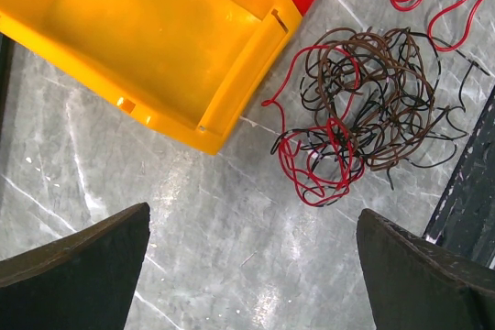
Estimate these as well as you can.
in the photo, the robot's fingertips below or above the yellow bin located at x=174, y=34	below
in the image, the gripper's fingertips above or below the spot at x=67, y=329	above
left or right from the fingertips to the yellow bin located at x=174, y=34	left
